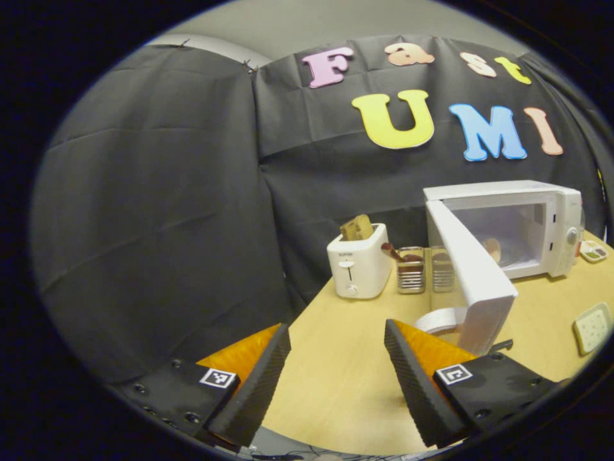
The surface at (334, 97) appears at a camera distance of 77 cm.
Subtracting the depth of the light wooden table at (339, 378) from that of the surface at (359, 97) gives 45 cm.
Between the surface at (359, 97) and the light wooden table at (339, 378), the distance is 111 cm.
Looking through the camera, the surface at (338, 192) is about 85 cm away.
distance from the surface at (292, 173) to the surface at (261, 89) is roughly 63 cm
Looking through the camera, the surface at (292, 173) is about 89 cm away.
